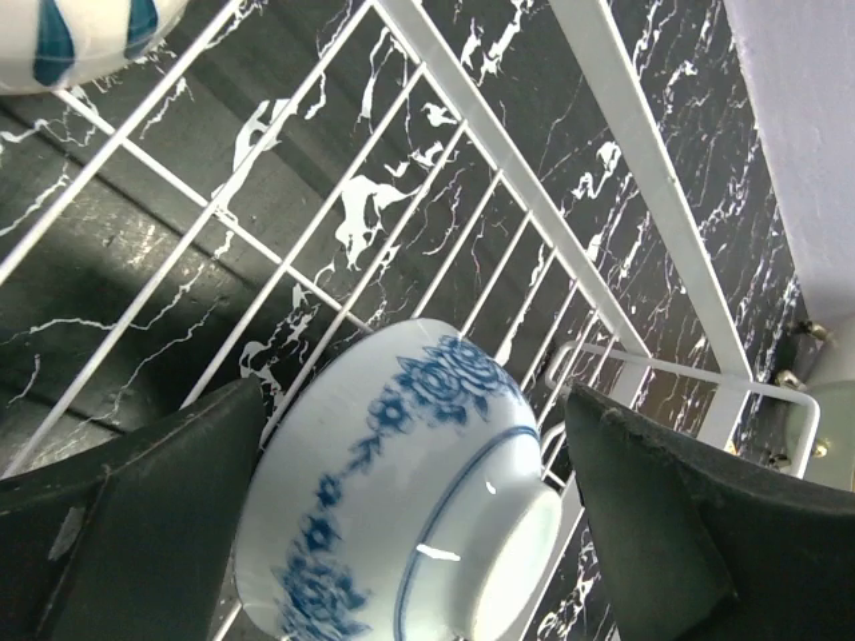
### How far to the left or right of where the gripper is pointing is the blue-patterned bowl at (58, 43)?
6.2 cm left

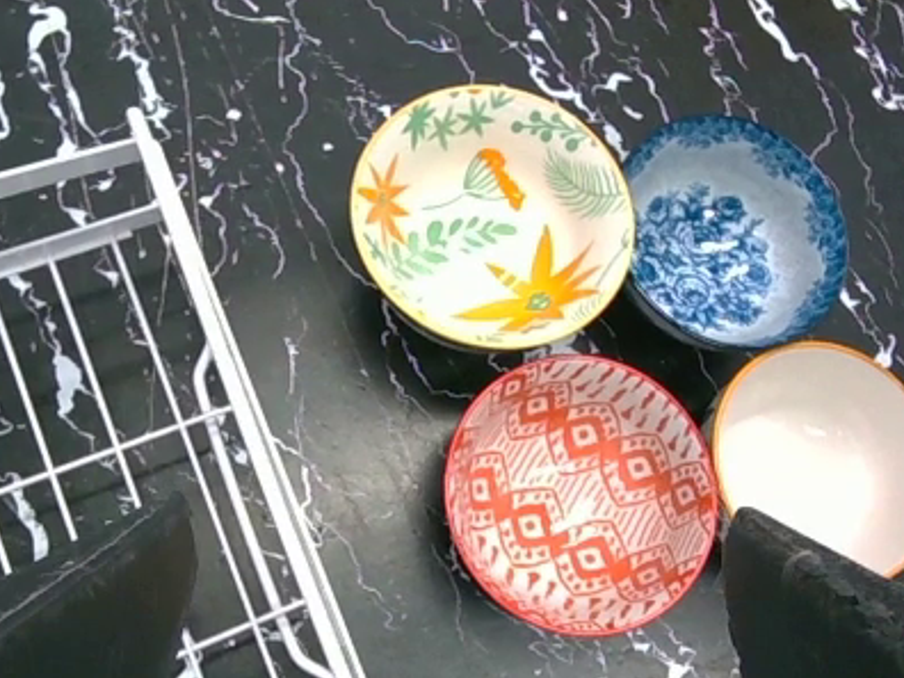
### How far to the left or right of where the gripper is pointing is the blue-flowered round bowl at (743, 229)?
14.2 cm right

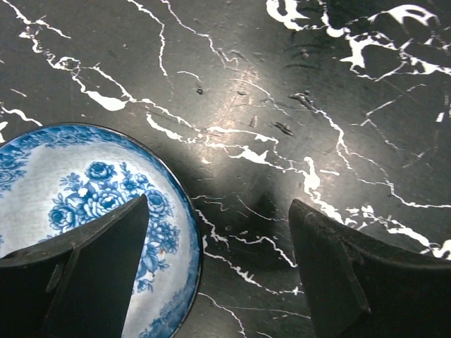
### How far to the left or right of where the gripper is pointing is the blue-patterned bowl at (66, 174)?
8.6 cm left

